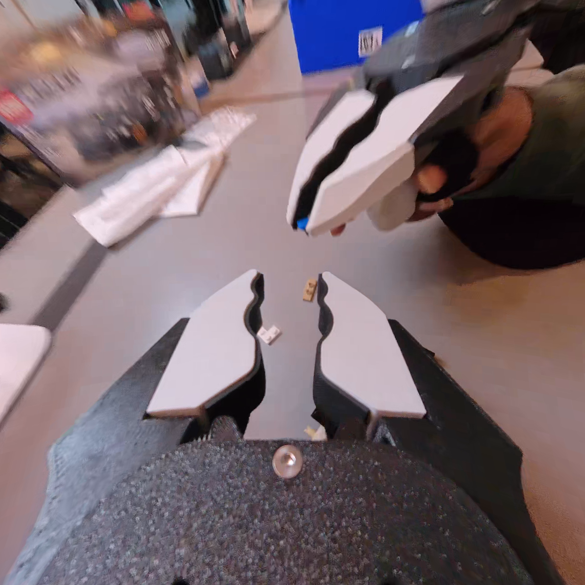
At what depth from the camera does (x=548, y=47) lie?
0.511m

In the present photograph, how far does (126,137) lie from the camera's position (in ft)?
1.357

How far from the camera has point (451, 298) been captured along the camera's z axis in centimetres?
21.0

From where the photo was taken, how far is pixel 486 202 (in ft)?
0.749

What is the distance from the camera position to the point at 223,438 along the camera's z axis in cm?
5.6

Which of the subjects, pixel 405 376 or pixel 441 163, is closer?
pixel 405 376

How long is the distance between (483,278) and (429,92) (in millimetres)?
165

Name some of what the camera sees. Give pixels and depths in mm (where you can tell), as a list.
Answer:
- dark box (79, 95): 347 mm
- blue bin (332, 31): 441 mm
- white sticker (370, 44)

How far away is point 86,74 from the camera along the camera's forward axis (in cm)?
33.8

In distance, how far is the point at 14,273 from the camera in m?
0.335

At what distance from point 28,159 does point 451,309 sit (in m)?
3.075

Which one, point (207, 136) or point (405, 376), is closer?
point (405, 376)

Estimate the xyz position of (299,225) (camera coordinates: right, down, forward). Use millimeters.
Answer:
(3, -34, 125)

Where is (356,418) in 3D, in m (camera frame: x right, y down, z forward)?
(0.017, 0.033, 0.065)

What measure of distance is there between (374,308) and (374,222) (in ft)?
0.219

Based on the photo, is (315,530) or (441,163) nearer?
(315,530)

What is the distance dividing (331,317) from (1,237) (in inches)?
61.43

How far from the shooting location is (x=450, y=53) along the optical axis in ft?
0.373
